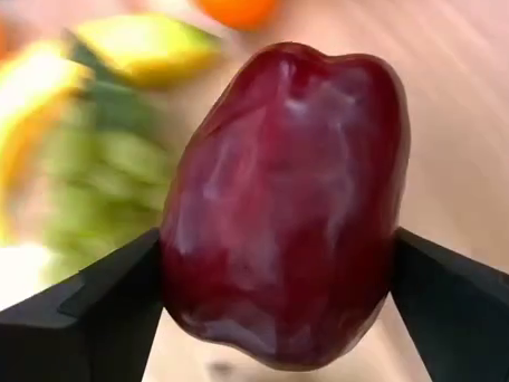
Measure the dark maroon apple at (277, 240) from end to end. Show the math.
Actual size: about 7.2 cm
Opposite edges: (258, 359), (309, 47)
Size in pixels = sqrt((309 - 258)^2 + (359 - 47)^2) = 316 px
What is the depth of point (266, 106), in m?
0.08
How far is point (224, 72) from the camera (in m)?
0.19
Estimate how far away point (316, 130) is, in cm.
7.6
